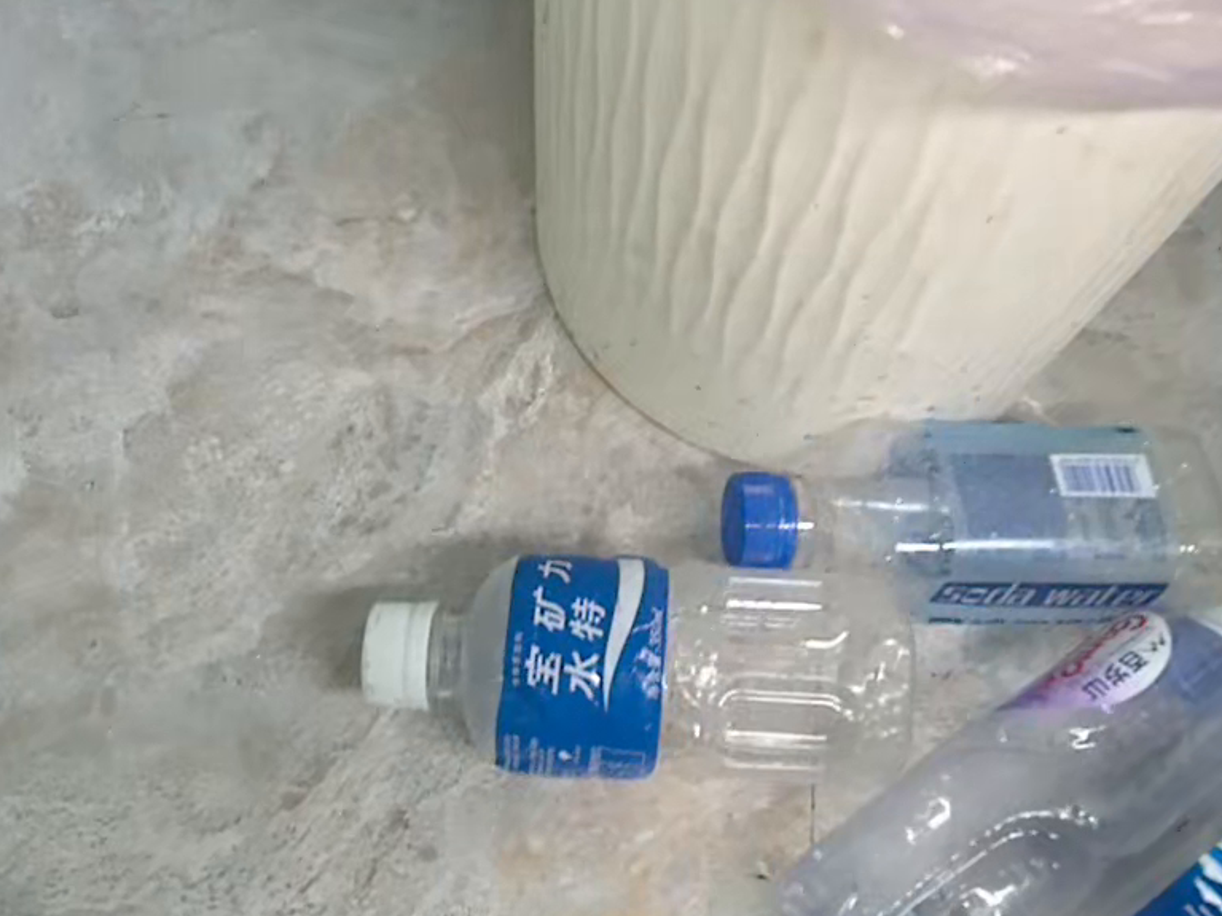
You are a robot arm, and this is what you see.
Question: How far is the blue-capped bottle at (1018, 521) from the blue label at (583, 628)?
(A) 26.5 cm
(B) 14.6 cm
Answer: B

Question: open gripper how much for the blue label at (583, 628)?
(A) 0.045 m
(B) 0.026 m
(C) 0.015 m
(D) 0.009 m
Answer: A

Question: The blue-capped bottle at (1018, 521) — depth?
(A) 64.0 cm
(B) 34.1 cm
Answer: B

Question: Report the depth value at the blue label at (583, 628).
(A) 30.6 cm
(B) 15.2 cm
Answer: A

